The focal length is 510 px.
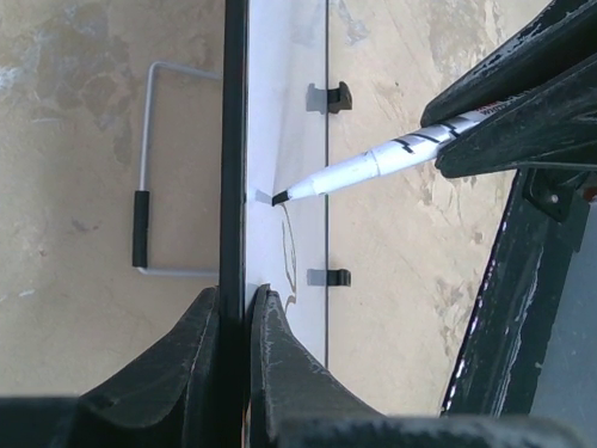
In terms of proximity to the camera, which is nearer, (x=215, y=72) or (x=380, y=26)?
(x=215, y=72)

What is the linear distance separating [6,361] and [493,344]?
0.445 m

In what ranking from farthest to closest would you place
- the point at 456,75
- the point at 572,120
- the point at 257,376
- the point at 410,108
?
the point at 456,75
the point at 410,108
the point at 572,120
the point at 257,376

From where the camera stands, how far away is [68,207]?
13.07 inches

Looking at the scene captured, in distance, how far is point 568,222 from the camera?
613 mm

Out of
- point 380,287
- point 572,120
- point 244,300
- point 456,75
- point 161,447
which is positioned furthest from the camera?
point 456,75

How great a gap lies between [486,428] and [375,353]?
44.2 centimetres

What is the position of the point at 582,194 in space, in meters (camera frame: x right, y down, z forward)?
(0.339, -0.036, 0.633)

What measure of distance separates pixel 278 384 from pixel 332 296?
0.360 m

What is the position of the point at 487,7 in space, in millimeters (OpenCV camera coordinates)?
(210, -241, 579)

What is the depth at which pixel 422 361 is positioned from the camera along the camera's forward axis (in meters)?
0.490

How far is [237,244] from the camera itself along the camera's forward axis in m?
0.121

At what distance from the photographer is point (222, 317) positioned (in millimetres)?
118

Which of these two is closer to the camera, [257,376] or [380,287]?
[257,376]

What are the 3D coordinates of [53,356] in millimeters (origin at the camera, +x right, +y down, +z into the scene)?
(-158, 85, 321)

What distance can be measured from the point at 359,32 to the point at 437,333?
11.57 inches

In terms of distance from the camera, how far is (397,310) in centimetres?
47.7

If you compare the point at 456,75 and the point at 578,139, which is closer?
the point at 578,139

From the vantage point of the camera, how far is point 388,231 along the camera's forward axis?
1.572 feet

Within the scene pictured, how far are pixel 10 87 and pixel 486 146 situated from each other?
29.9 cm

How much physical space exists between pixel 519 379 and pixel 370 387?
0.634 ft

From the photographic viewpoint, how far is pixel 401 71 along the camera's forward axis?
50.2 centimetres

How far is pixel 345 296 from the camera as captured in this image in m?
0.449
